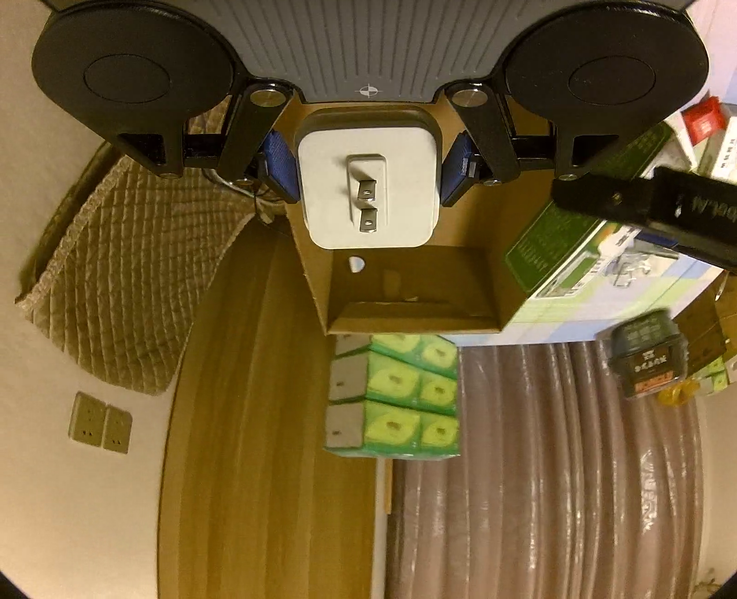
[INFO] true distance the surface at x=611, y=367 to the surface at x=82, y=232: 42.0 in
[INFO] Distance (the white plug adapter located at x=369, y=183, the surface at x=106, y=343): 23.3 in
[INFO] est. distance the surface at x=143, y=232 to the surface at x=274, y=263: 16.0 in
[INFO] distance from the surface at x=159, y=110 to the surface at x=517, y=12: 2.6 in
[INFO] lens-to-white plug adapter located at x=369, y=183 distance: 4.5 in
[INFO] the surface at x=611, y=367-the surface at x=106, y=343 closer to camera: the surface at x=106, y=343
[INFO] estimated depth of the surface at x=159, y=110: 2.1 in
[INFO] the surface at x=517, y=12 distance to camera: 1.4 in
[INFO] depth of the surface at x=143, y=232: 21.0 in
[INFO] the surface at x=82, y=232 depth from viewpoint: 14.9 in
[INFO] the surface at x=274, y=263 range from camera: 35.6 in
